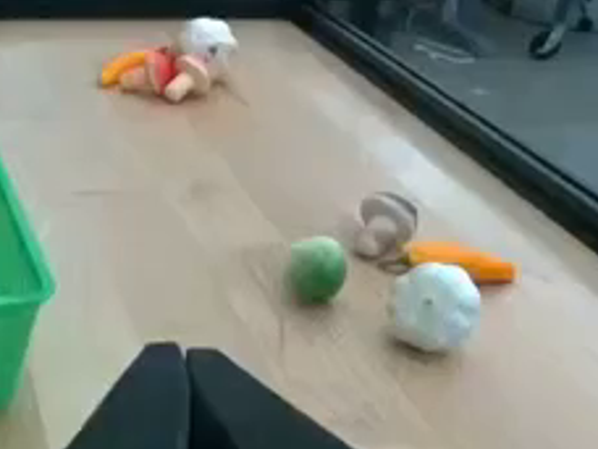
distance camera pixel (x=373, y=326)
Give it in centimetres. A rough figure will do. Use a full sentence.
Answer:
Along the camera's viewing axis, pixel (x=373, y=326) is 38 centimetres out.
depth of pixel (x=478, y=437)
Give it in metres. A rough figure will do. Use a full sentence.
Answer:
Pixel (x=478, y=437) lies at roughly 0.33 metres from the camera.
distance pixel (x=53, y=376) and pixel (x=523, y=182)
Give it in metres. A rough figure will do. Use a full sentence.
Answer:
Between pixel (x=53, y=376) and pixel (x=523, y=182), the distance is 0.32 metres.
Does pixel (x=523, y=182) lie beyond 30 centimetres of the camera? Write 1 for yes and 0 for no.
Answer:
1
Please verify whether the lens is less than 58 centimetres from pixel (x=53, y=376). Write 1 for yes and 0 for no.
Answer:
1
